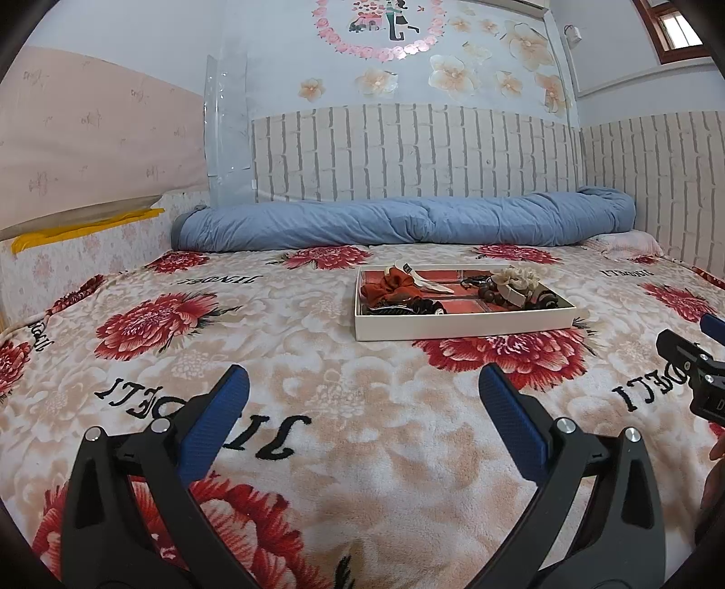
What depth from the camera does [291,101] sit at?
1156 millimetres

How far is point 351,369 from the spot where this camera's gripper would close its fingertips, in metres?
0.17

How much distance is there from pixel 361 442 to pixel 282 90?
1.53m

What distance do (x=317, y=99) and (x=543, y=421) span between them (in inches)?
58.55

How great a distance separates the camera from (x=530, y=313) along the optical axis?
1.081 ft

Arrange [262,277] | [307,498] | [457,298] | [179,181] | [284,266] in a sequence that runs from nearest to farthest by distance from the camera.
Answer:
1. [307,498]
2. [457,298]
3. [262,277]
4. [284,266]
5. [179,181]

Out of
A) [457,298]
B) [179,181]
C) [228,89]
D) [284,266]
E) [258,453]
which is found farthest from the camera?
[228,89]

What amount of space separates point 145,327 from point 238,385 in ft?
1.40

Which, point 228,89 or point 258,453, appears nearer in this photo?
point 258,453

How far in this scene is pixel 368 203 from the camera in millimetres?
989

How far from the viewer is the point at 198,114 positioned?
3.371ft

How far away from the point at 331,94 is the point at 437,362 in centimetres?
136.1

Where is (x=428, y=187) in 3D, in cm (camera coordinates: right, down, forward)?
(32.2, -49.0, 128.0)

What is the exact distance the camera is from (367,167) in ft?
4.15

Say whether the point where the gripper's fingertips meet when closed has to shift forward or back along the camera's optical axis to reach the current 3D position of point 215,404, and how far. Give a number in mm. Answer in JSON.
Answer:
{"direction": "back", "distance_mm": 50}

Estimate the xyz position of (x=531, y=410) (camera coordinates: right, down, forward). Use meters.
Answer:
(0.055, 0.039, 0.072)

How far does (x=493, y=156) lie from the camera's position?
1.20 meters

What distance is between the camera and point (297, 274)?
2.084 ft

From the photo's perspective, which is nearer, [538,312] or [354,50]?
[538,312]

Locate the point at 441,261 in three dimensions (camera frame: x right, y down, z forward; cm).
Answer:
(20.5, -7.0, 70.9)

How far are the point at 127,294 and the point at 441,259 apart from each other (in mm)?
862

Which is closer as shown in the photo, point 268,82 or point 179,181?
point 179,181

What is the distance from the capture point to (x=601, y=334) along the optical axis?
0.31m

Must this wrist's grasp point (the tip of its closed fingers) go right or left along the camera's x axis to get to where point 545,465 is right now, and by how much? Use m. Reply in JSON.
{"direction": "right", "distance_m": 0.051}

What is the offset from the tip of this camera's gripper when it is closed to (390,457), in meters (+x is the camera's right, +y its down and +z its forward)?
(0.021, 0.092, 0.051)

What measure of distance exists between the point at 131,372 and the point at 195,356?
10.2 centimetres

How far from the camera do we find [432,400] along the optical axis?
243mm
